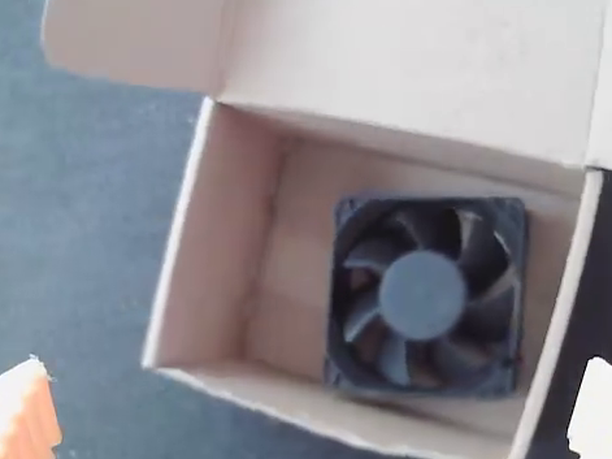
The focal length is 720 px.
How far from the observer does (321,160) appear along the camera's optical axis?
15.20 inches

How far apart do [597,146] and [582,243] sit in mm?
38

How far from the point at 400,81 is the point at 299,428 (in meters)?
0.200

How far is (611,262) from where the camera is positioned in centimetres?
33.2

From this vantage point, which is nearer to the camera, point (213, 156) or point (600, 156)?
point (600, 156)

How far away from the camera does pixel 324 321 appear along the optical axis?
0.375 m

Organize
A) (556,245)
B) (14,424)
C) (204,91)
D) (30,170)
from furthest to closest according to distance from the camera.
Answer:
1. (30,170)
2. (556,245)
3. (204,91)
4. (14,424)

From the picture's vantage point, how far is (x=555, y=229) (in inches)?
13.36

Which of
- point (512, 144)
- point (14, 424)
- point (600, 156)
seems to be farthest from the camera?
point (512, 144)

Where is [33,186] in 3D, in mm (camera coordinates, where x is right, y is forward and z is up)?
(-190, 467, 32)

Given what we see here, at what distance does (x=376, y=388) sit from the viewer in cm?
32.0

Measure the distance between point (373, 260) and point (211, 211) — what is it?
8.0 centimetres

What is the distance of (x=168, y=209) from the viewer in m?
0.424

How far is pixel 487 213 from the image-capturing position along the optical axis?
328 millimetres

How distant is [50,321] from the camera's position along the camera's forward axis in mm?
449

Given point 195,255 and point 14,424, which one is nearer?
point 14,424

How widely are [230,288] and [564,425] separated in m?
0.186

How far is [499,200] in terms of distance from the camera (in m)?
0.321

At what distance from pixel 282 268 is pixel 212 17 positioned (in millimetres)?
147

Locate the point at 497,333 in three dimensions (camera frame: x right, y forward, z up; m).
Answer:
(0.088, 0.318, -0.047)

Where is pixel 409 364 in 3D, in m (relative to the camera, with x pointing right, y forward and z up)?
(0.047, 0.320, -0.061)

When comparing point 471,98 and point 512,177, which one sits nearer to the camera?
point 471,98
